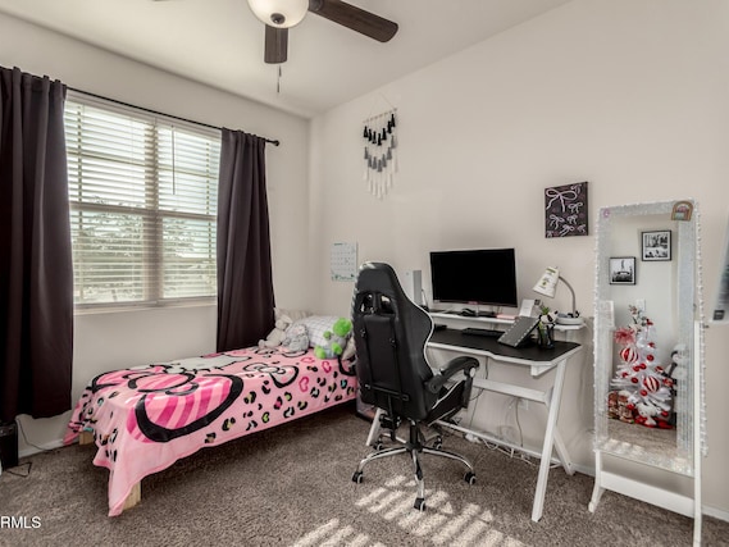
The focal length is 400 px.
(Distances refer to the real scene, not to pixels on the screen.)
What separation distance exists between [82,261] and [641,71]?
12.1ft

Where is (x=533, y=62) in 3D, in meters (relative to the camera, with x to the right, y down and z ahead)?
(1.10, -1.37, 2.60)

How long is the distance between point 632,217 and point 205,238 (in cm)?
310

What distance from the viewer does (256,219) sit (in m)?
3.57

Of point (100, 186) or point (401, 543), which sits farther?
point (100, 186)

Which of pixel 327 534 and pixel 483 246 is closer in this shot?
pixel 327 534

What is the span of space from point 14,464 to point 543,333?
3255mm

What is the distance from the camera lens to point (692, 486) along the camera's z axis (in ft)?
6.72

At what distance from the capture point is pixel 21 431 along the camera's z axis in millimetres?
2554

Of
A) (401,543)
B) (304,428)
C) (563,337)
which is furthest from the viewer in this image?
(304,428)

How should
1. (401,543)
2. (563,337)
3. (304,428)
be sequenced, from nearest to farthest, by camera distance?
(401,543) < (563,337) < (304,428)

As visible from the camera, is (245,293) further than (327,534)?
Yes

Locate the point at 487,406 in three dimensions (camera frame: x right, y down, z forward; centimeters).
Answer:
(88, 96, 287)

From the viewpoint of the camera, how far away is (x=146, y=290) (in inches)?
122

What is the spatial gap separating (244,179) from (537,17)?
252cm

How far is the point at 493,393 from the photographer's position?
2.84 meters

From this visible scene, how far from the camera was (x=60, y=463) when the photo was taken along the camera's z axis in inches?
97.3

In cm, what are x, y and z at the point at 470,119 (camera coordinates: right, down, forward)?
(78, -113, 292)

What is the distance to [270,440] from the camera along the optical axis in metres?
2.82

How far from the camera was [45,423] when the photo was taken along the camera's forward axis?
264cm

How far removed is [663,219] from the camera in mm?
2039

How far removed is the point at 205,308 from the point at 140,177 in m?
1.17

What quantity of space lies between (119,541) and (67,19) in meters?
3.05
